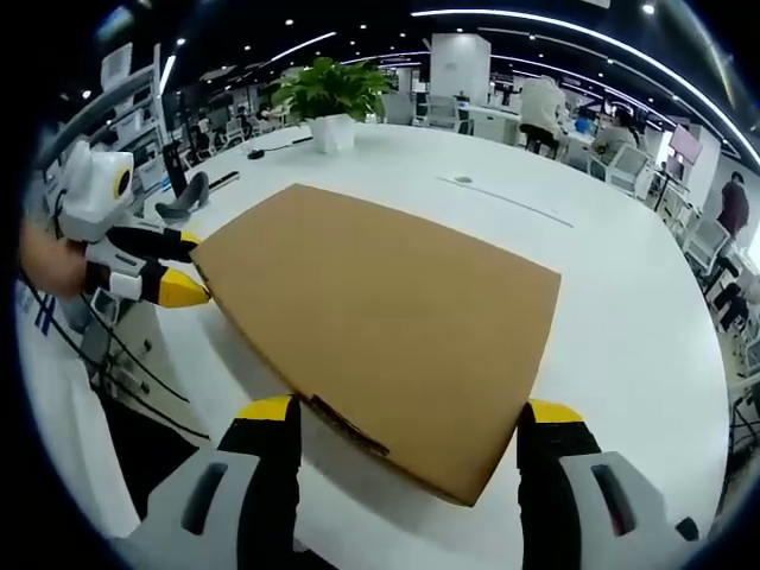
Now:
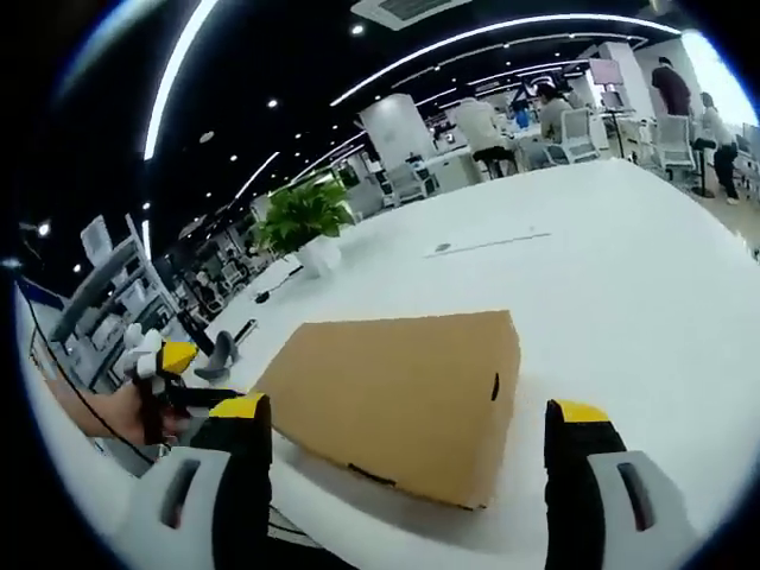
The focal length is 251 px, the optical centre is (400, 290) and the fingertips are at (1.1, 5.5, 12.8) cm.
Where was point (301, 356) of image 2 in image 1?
[280, 216]
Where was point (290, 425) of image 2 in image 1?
[236, 302]
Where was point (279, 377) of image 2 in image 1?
[244, 233]
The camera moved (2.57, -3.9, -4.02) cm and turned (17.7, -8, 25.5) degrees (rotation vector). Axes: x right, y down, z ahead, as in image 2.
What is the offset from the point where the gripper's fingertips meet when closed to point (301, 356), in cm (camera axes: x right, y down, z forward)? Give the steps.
Match in image 1: (280, 216)
Lens distortion: too large to triangulate
Estimated depth ≈ 28.7 cm
Right of the camera ≈ -12.4 cm
Down from the camera ≈ 8.3 cm
Offset = (right, down, depth) − fingertips = (-12.4, 8.3, 28.7) − (1.1, 5.5, 12.8) = (-13.5, 2.8, 15.9) cm
Between the fingers? no
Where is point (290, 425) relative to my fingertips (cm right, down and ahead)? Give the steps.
Match in image 1: (236, 302)
Lens distortion: too large to triangulate
Estimated depth ≈ 19.2 cm
Right of the camera ≈ -10.2 cm
Down from the camera ≈ 12.6 cm
Offset = (right, down, depth) − fingertips = (-10.2, 12.6, 19.2) − (1.1, 5.5, 12.8) = (-11.3, 7.1, 6.4) cm
Between the fingers? no
